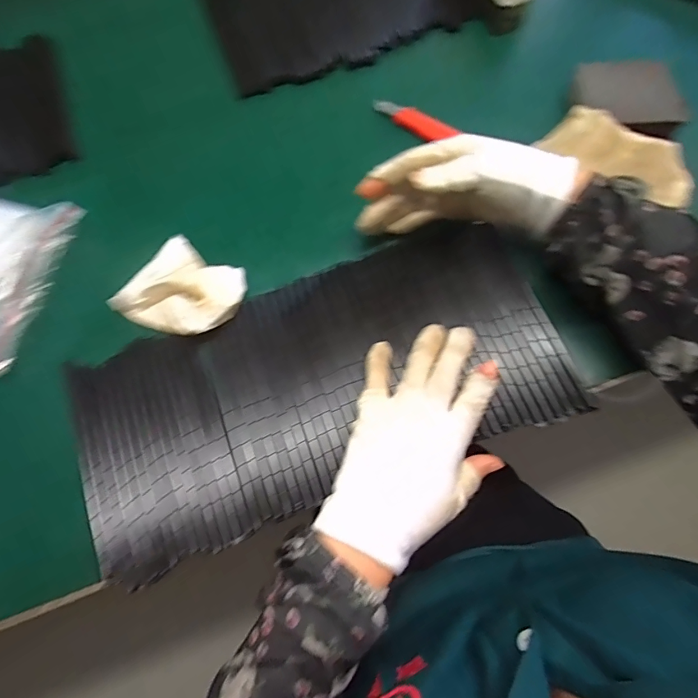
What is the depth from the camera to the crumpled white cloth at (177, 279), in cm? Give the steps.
Edge pixels: (140, 269), (231, 319)
True size parallel to the image plane ≈ 8.4 cm
Size in the image = √((231 − 140)² + (319 − 269)²) = 104 px
Focal length ≈ 430 px
Depth = focal length × true size / size in the image = 430 × 8.4 / 104 = 34.7 cm
